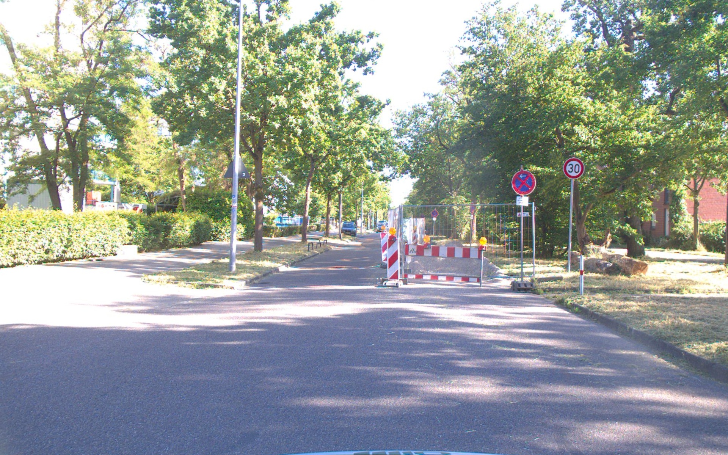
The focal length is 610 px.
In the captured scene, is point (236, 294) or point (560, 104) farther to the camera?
point (560, 104)

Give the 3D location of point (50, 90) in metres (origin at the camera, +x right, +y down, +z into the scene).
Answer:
(-12.65, -5.05, 24.26)

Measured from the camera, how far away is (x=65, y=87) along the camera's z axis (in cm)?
2412

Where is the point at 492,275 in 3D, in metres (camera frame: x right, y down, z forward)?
(3.20, 1.29, 15.97)

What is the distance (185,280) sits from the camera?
51.2 ft

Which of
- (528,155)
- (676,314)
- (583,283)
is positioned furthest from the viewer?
(528,155)

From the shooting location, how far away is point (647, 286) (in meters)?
14.9

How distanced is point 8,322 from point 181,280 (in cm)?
576

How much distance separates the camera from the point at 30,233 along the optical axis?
16.9 metres

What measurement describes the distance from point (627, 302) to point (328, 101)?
16.2m

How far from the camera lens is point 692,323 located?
28.7 ft

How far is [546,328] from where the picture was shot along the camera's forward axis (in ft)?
30.9

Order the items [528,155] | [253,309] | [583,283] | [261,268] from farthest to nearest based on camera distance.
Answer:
1. [528,155]
2. [261,268]
3. [583,283]
4. [253,309]

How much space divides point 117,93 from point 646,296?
23314 mm

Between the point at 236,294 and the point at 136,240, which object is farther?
the point at 136,240

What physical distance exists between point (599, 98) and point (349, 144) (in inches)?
776

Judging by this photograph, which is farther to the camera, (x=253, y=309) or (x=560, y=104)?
(x=560, y=104)

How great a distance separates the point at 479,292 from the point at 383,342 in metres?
7.13

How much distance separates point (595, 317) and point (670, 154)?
13402 millimetres

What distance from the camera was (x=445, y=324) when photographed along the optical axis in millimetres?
9478

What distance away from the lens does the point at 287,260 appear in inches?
943

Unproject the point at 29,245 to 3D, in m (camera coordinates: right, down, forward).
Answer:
(-9.41, 0.57, 16.90)

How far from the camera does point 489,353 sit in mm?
7447
